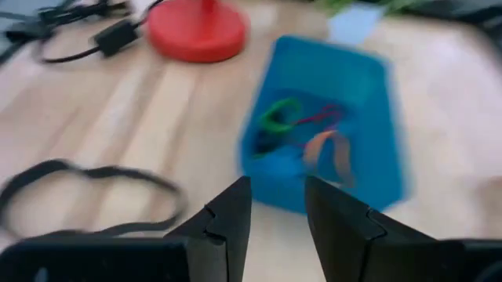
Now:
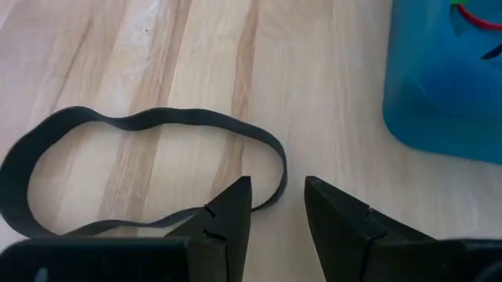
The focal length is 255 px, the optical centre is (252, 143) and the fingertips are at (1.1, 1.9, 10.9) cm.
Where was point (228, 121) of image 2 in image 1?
[157, 177]
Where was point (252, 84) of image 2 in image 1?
[177, 158]
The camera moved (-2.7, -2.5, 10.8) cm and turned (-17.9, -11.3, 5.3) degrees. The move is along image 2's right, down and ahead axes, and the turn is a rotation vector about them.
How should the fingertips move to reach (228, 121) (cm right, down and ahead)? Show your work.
Same point in image 1: (157, 177)
Lens distortion: small, but there's too little parallax to triangulate reliably
Depth ≈ 13.2 cm
Right of the camera = (x − centre x) × depth / focal length = (228 − 252) × 13.2 / 255 = -1.2 cm
Down from the camera = (y − centre y) × depth / focal length = (121 − 143) × 13.2 / 255 = -1.1 cm
From the fingertips = (right, down, depth) − fingertips = (-1.2, -1.1, 13.2) − (1.1, 1.9, 10.9) = (-2.3, -3.0, 2.3) cm
Would closing now pinch that exact spot? no
